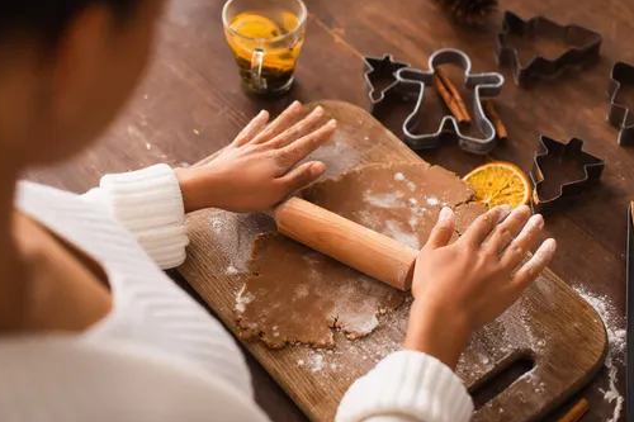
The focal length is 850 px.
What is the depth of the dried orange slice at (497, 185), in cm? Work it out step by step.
Edges: (463, 181), (530, 181)
Physical size across the line of sight ≈ 8.4 cm
Apparent size = 530 − 463 = 67 px
Distance from the camera = focal length × physical size / apparent size = 850 × 8.4 / 67 = 106.6 cm
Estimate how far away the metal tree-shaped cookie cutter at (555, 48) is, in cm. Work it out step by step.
Edges: (497, 46), (600, 46)
Physical size across the line of sight ≈ 14.6 cm
Apparent size = 600 − 497 = 103 px
Distance from the camera = focal length × physical size / apparent size = 850 × 14.6 / 103 = 120.5 cm
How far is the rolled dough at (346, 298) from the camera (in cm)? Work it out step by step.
Edges: (255, 341), (438, 166)
Physical size across the line of sight ≈ 28.8 cm
Apparent size = √((438 − 255)² + (341 − 166)²) = 253 px
Distance from the camera = focal length × physical size / apparent size = 850 × 28.8 / 253 = 96.8 cm
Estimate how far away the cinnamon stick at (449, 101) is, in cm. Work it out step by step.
Edges: (435, 74), (465, 121)
Physical size across the line of sight ≈ 7.8 cm
Apparent size = √((465 − 435)² + (121 − 74)²) = 56 px
Distance from the camera = focal length × physical size / apparent size = 850 × 7.8 / 56 = 118.4 cm
